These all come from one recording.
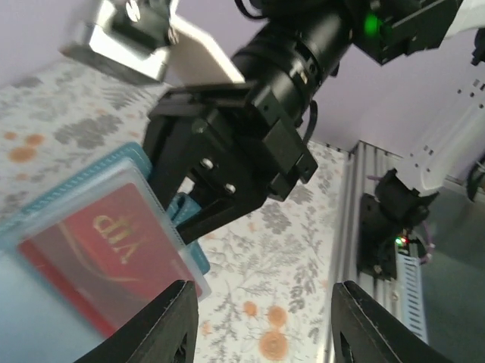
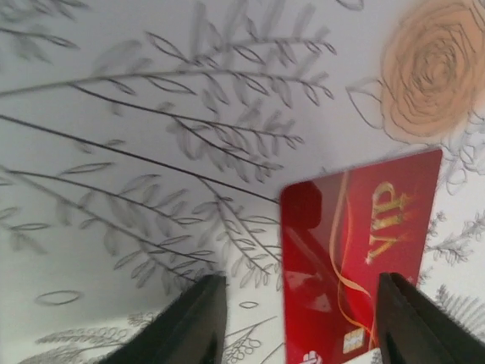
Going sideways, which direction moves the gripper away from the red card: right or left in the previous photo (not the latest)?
right
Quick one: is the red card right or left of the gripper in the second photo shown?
right
